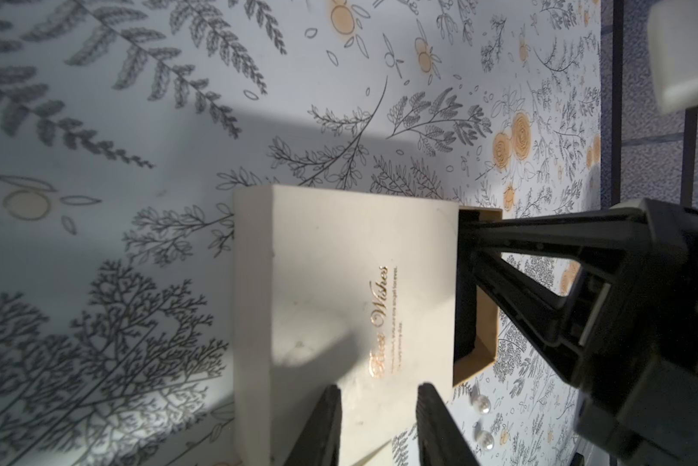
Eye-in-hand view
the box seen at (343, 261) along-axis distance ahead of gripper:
0.019m
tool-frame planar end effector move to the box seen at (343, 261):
0.009m left; 0.037m up
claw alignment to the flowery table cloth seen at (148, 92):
0.069m left; 0.084m up
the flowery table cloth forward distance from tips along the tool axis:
0.035m
